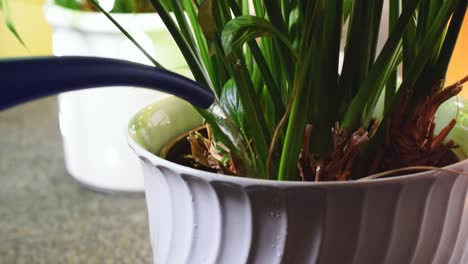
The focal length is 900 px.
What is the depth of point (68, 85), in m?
0.504
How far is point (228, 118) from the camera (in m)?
0.607
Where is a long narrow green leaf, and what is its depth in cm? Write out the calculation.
Pixel: (249, 33)
Edge pixels: (222, 32), (287, 38)
Size in pixels = sqrt((287 - 222)^2 + (38 - 32)^2) = 65 px
Actual size ≈ 4.0 cm
Depth = focal length * actual size / size in pixels = 900 * 4.0 / 65 = 55.4 cm
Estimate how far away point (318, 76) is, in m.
0.603
